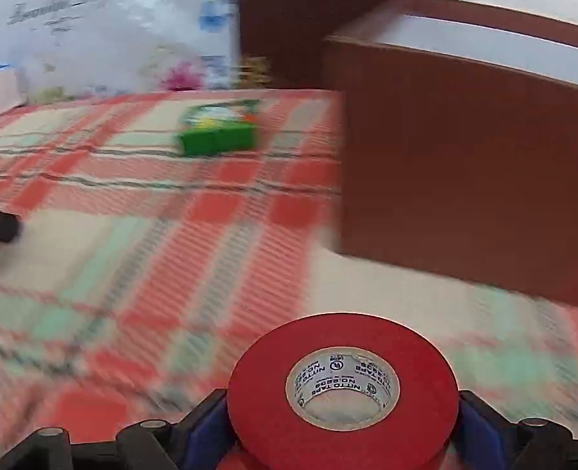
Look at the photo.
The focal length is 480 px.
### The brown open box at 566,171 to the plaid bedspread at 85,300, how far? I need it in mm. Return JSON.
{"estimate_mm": 213}

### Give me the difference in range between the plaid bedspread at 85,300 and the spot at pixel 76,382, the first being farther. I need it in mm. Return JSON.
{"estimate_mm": 43}

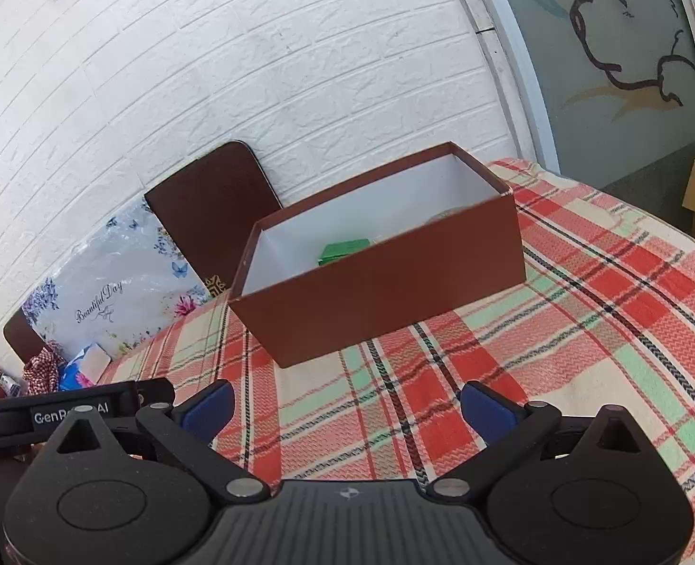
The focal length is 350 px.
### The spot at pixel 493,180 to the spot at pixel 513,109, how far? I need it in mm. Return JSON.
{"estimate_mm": 411}

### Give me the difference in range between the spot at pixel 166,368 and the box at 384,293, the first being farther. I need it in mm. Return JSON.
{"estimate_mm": 174}

